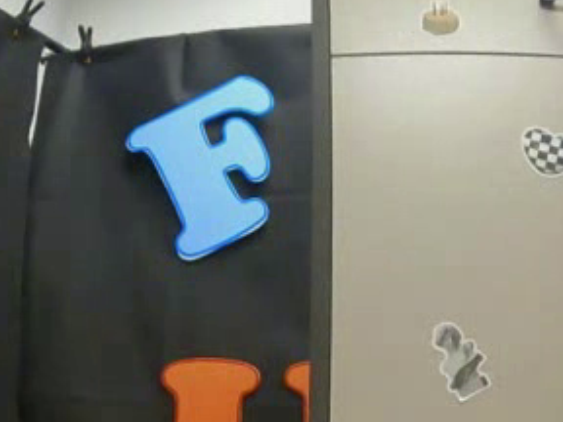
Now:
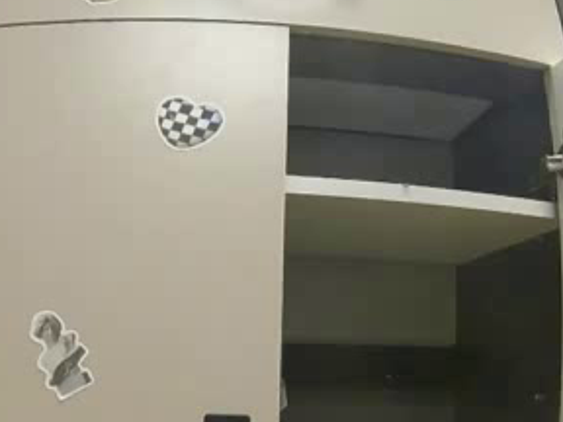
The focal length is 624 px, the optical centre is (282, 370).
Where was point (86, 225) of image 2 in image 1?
[477, 244]
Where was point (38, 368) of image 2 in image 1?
[440, 373]
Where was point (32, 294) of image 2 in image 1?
[430, 307]
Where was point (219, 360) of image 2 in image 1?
out of view
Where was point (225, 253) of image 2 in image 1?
out of view
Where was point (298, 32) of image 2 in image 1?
out of view
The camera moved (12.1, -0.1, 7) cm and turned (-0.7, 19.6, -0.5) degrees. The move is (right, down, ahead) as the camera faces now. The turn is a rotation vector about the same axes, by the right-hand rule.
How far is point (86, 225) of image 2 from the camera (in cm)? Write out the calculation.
In image 1: (477, 244)
Lens distortion: too large to triangulate
Depth by eye ≈ 39.5 cm
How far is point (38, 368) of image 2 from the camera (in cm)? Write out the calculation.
In image 1: (440, 373)
Lens distortion: too large to triangulate
Depth by eye ≈ 39.0 cm
